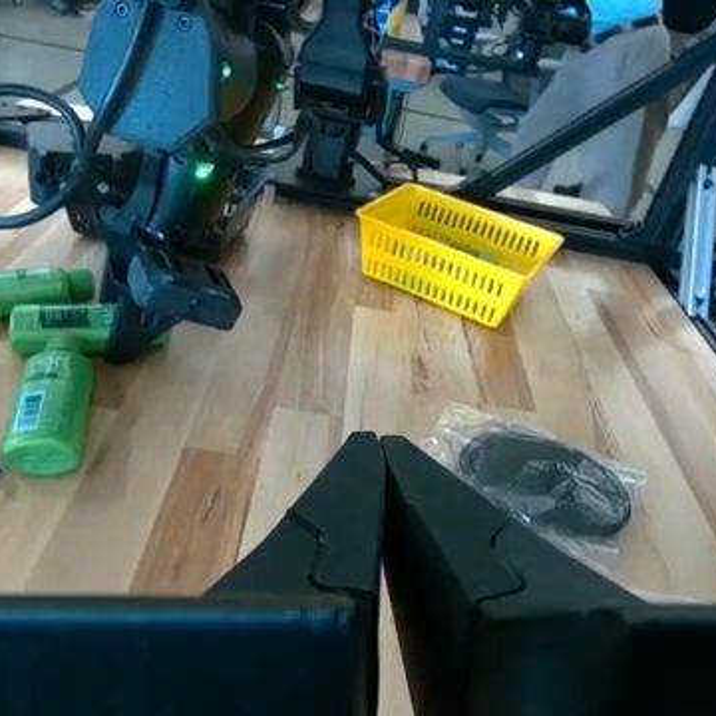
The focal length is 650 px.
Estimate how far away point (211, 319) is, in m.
0.340
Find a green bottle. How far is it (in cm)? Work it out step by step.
Pixel: (42, 454)
Edge pixels: (17, 401), (88, 411)
Apparent span = √((88 − 17)² + (411 − 401)²) = 72 px
Actual span ≈ 3.6 cm
Distance from the camera = focal length × actual span / apparent span = 650 × 3.6 / 72 = 32.5 cm
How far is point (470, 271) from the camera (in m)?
0.503
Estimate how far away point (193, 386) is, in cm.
40.6
